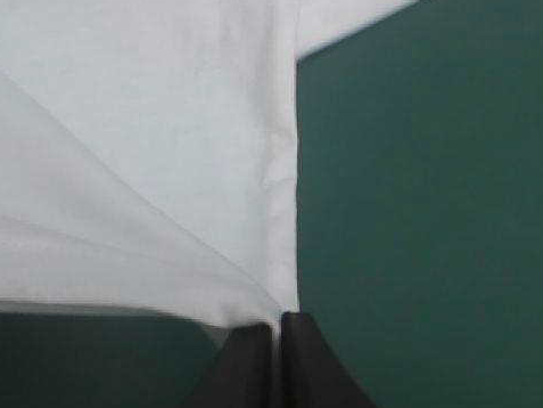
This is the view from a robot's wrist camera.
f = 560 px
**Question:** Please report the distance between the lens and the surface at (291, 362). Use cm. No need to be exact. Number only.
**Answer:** 10

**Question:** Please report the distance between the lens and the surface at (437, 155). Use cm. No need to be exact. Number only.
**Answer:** 30

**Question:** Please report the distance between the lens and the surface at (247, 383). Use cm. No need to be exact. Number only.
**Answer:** 9

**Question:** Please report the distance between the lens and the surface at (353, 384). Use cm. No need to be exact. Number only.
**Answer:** 9

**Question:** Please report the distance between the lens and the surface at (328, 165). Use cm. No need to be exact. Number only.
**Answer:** 29

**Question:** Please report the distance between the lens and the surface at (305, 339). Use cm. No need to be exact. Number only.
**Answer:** 10

